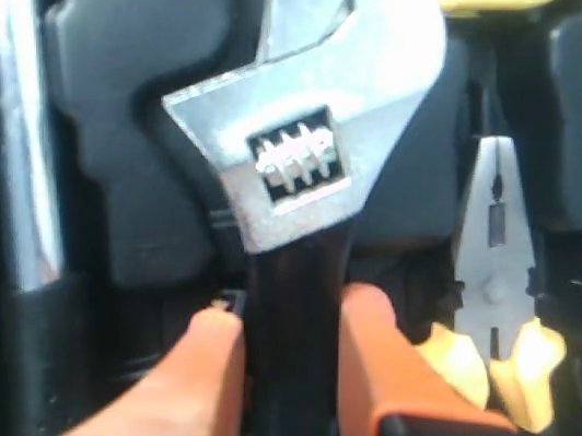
Give me the depth of the adjustable wrench near (310,121). Use mm. Digits only. Answer: 94
In this picture, how far from the camera is the point at (190,333) in mm? Digits only. Answer: 96
The point at (103,149) is how far from the camera in mm? Digits only. Answer: 101
What's the camera depth reading for the point at (361,193) in mm? Digits only. Answer: 101
